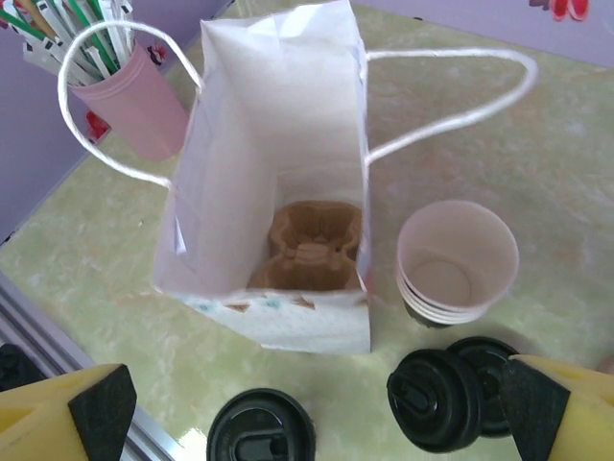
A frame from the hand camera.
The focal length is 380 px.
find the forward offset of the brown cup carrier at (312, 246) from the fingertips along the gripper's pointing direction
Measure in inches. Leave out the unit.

11.2

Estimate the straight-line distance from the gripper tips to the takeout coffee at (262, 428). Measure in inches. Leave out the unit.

9.2

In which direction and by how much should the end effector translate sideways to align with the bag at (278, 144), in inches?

left by 1.4

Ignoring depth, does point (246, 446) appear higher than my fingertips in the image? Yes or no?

No

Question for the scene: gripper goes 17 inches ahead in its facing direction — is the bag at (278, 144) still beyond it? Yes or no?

No

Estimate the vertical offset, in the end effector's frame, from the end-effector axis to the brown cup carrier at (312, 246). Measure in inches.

down by 4.3

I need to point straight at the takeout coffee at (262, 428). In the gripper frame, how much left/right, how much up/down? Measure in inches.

left by 1.5, down by 7.5

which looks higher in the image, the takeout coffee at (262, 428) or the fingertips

The fingertips

